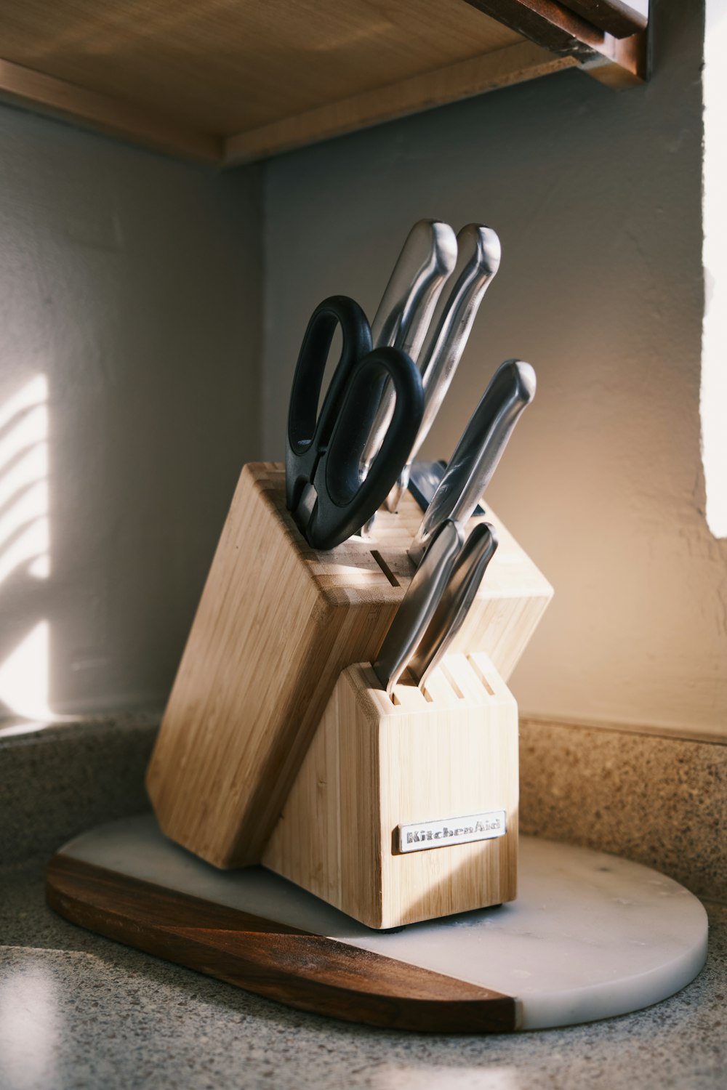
Query: Kindly provide the distance between the dark wood trim at (272, 955) and the cutting board at (412, 968).
Result: 6.7cm.
Query: Estimate depth: the kitchen shears.
Result: 74.3cm.
Query: What is the true 3D distance from the spot at pixel (418, 304) to the metal nameplate at (452, 830)?
Result: 25.4cm.
Query: How far does the cutting board at (412, 968) lie from the point of view of this shot?
Result: 70.9cm.
Query: The metal nameplate: less than 100cm from camera? Write 1 for yes and 0 for no.
Result: 1
Query: Tell me the distance from the viewpoint to the dark wood trim at (272, 955).
Result: 72.7cm.
Query: How far is the knife at (451, 330) from where the picture was taken?
Result: 75.6cm.
